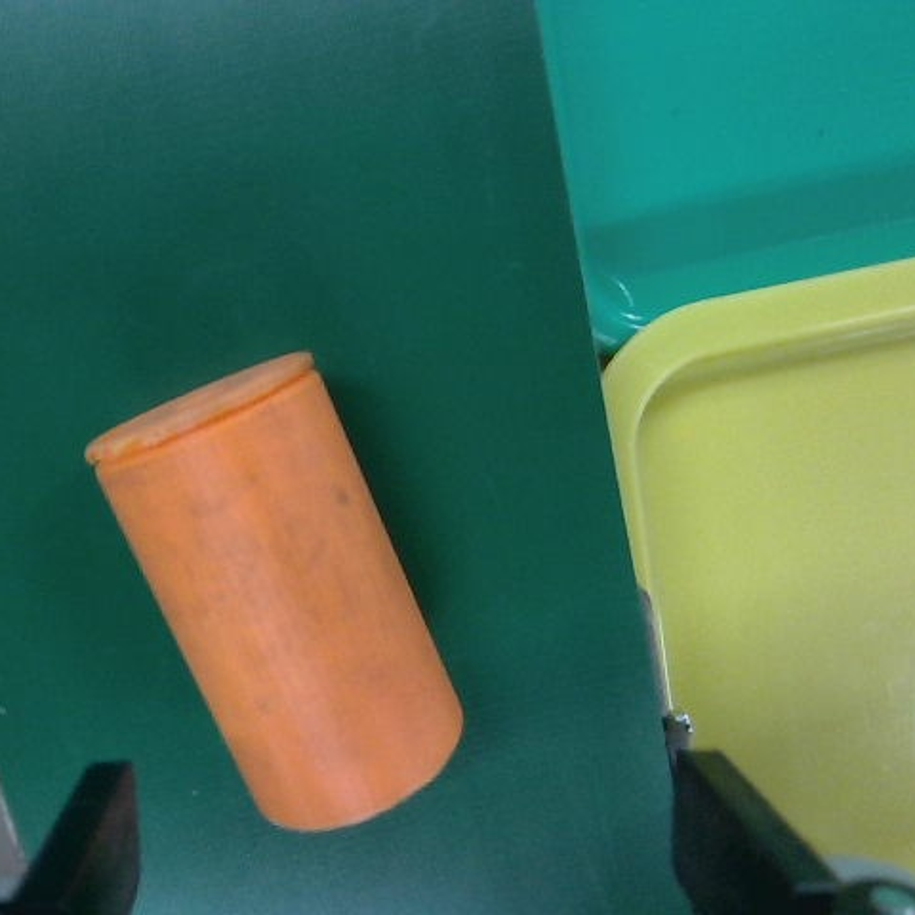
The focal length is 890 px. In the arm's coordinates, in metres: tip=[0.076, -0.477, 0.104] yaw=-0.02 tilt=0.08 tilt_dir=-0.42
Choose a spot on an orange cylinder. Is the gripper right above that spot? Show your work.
Orange cylinder: pixel (235, 487)
Spot straight below the gripper: (397, 773)
Error right in the picture ≈ -0.027 m
Error up in the picture ≈ 0.054 m
Picture right, in the arm's axes = (cos(yaw), sin(yaw)) = (cos(-0.02), sin(-0.02)) = (1.000, -0.020)
Picture up, in the arm's axes = (-sin(yaw), cos(yaw)) = (0.020, 1.000)
Move = error right · picture right + error up · picture up = -0.027 · (1.000, -0.020) + 0.054 · (0.020, 1.000) = (-0.026, 0.055) m
Target = tip + move = (0.076, -0.477) + (-0.026, 0.055) = (0.050, -0.422) m
Length of the move = √((-0.026)² + 0.055²) = 0.061 m
Lined up (within 0.02 m)? 0.061 ≥ 0.02, so no
